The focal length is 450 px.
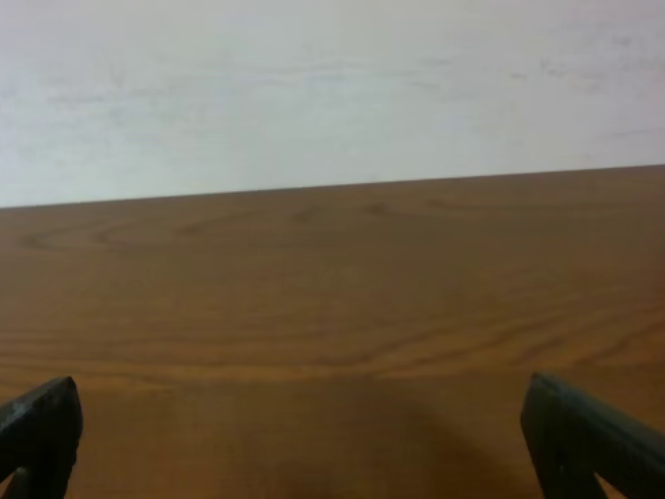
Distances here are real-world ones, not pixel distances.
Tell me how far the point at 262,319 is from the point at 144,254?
0.591ft

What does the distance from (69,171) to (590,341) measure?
0.622m

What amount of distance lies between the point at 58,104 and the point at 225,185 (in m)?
0.230

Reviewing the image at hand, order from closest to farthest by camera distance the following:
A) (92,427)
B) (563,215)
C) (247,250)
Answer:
(92,427), (247,250), (563,215)

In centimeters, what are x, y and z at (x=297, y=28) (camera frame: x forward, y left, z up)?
(51.6, 4.1, 25.6)

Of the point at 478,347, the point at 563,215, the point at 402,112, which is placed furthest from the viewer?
the point at 402,112

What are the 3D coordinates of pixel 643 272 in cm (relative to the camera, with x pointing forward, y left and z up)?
(42.4, -27.9, -2.1)

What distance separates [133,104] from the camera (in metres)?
0.545

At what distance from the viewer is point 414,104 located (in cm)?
57.1

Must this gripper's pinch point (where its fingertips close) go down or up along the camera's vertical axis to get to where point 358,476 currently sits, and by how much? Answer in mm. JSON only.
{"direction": "down", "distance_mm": 95}

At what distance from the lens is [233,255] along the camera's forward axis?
46.5cm

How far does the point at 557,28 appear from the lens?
0.539 m

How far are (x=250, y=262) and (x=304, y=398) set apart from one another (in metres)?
0.183

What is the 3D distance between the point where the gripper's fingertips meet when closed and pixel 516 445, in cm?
22.9

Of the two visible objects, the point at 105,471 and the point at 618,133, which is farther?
the point at 618,133

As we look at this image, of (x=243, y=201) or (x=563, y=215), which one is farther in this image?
(x=243, y=201)

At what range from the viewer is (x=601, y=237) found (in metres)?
0.479

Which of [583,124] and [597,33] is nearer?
[597,33]

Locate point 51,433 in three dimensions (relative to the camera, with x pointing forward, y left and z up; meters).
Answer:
(0.081, 0.053, -0.035)

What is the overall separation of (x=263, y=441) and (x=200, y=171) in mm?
413

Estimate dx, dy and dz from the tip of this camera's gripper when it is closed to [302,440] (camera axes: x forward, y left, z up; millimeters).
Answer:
(184, 11, -84)

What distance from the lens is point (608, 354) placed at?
0.338m

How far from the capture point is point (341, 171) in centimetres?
60.9

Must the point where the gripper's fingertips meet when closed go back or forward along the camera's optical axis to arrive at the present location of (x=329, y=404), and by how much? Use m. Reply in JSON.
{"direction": "forward", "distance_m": 0.207}

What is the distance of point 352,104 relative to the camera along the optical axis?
565 mm

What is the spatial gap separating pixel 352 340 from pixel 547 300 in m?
0.173

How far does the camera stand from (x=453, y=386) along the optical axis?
314mm
